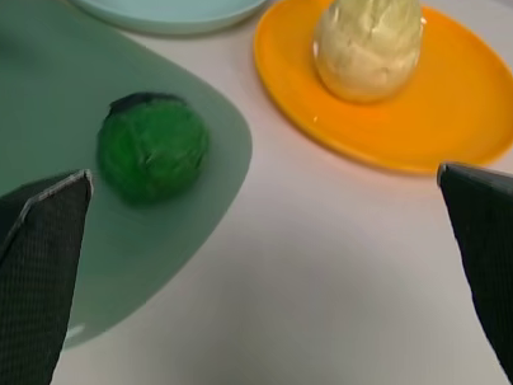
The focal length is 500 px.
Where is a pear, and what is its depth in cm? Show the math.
Pixel: (370, 31)
Edge pixels: (314, 44), (422, 24)
Size in pixels = √((422 − 314)² + (44 − 24)²) = 110 px
Actual size ≈ 6.7 cm
Distance = focal length × actual size ÷ size in pixels = 500 × 6.7 ÷ 110 = 30.5 cm
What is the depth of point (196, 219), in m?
0.267
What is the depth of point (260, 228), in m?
0.270
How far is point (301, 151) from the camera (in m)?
0.312
